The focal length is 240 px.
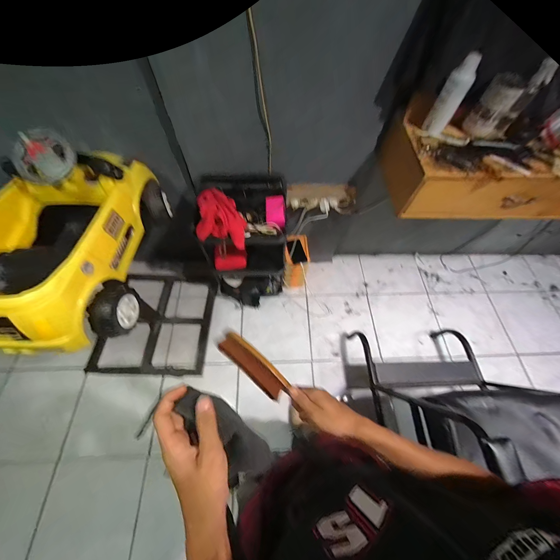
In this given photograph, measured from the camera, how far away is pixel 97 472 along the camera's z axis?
1130 millimetres

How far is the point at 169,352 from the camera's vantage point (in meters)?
1.303

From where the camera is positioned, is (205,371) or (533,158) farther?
(205,371)

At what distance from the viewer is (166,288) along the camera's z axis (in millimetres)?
1446

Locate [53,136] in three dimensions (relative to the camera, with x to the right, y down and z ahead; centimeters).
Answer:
(-62.9, -39.7, 65.1)

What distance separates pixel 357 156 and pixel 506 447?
103.6 centimetres

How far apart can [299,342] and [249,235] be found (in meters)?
0.718

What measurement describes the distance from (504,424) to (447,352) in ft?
2.239

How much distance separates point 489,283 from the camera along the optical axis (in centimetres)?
150.1

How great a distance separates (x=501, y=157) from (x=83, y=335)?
4.152 feet

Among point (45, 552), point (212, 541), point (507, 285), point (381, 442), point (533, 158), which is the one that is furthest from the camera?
point (507, 285)

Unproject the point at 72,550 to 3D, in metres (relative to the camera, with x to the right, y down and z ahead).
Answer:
(-0.870, 1.137, 0.987)

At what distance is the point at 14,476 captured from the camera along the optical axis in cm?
103.9

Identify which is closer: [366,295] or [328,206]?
[328,206]

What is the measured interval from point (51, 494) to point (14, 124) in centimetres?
147.7

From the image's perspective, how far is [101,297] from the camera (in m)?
0.663

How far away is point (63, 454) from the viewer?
1.106 meters

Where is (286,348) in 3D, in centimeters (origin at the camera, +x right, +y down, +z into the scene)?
(3.8, 39.0, 134.0)

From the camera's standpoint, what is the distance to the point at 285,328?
138.5 cm

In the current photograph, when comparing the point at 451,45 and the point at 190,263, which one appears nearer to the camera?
the point at 451,45

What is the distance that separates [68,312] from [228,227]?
0.498 meters

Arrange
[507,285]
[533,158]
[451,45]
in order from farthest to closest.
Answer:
[507,285], [533,158], [451,45]

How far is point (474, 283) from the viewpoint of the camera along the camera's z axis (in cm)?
151.1
